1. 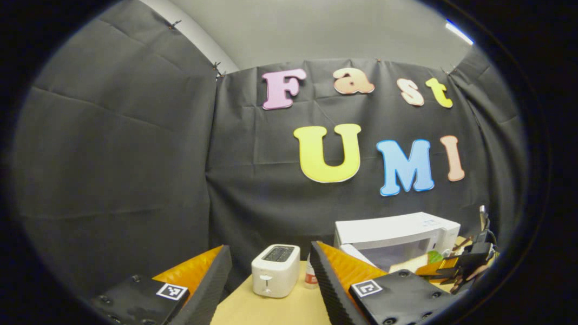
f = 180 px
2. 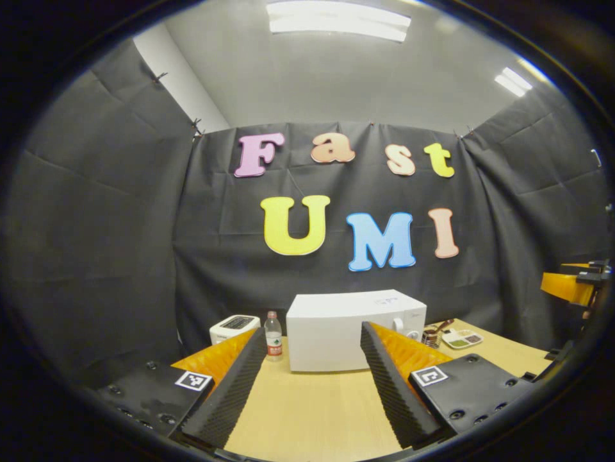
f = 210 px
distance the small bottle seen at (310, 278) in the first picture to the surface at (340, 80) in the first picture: 1.214 m.
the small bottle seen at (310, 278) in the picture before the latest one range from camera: 0.487 m.
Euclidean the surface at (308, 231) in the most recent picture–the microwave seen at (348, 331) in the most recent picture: 0.596 m.
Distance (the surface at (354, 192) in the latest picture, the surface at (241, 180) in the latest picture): 0.639 m.
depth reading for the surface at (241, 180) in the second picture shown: 1.102 m.
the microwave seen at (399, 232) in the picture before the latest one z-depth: 0.436 m.
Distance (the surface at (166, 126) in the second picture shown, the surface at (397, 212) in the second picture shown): 1.464 m.
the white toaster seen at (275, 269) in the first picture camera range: 0.430 m.
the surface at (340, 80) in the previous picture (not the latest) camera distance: 0.988 m.
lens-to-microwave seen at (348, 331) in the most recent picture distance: 0.530 m.
